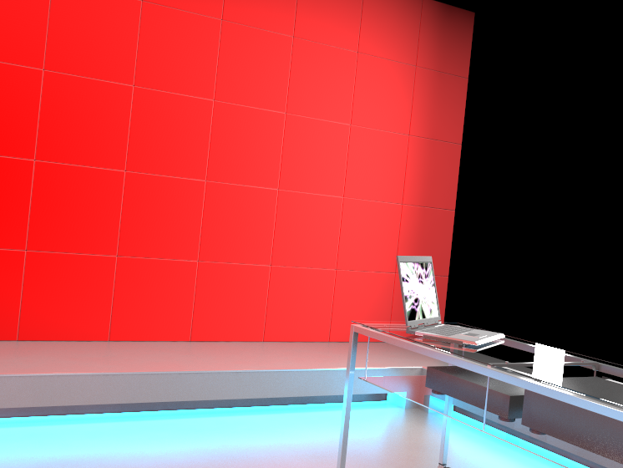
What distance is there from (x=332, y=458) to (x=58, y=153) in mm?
2244

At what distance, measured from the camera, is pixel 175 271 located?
4.54 m

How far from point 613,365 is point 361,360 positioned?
2206 millimetres

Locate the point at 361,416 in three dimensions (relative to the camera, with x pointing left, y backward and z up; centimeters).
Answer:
(-28, -418, -103)

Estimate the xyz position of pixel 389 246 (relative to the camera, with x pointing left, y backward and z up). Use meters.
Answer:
(-0.56, -5.29, -0.09)

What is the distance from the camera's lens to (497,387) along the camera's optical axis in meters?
2.51

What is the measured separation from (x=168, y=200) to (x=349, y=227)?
130 cm

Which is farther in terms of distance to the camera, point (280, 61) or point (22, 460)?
point (280, 61)

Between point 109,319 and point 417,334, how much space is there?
2297mm

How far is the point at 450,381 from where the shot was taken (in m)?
2.65

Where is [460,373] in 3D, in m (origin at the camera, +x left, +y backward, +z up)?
(-0.54, -2.69, -0.51)

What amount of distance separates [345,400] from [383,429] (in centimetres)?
110

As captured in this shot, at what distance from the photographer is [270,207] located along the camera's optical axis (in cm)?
482

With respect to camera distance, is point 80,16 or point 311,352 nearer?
point 80,16

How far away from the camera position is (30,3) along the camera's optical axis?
404 centimetres

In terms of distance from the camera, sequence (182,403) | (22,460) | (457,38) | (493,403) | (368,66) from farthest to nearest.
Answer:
1. (457,38)
2. (368,66)
3. (182,403)
4. (22,460)
5. (493,403)

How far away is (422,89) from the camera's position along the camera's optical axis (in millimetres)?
5344

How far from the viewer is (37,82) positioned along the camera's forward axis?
409 centimetres

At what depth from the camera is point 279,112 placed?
4802 millimetres

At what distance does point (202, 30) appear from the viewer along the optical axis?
4.52 m

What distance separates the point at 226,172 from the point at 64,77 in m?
1.10

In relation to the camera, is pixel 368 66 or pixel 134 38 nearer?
pixel 134 38

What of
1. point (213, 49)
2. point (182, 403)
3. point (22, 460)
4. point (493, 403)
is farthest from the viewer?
point (213, 49)
